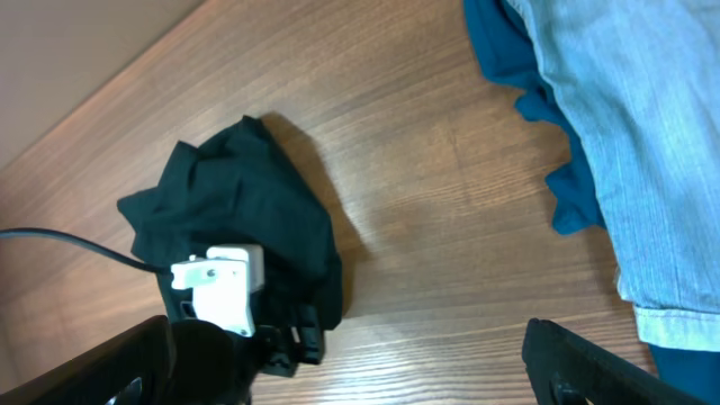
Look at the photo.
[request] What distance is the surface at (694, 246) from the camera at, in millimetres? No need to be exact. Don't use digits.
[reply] Two hundred sixty-four millimetres.
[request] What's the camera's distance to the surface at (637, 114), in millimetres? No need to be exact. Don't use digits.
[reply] Two hundred sixty-three millimetres.
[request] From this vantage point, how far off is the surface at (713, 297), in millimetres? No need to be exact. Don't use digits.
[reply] Two hundred sixty-four millimetres.
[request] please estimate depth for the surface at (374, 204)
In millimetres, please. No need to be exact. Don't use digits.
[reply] Four hundred nineteen millimetres.
